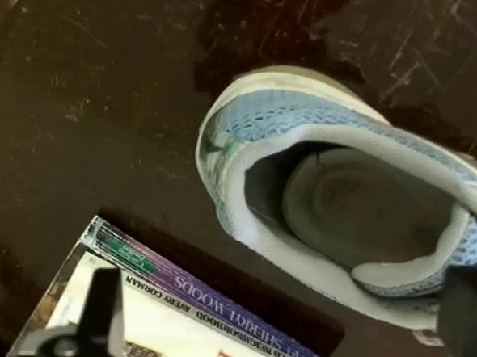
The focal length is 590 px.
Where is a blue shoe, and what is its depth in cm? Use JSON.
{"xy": [359, 204], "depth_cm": 28.6}
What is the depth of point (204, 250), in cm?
35.5
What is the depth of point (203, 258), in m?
0.357
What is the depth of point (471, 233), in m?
0.212
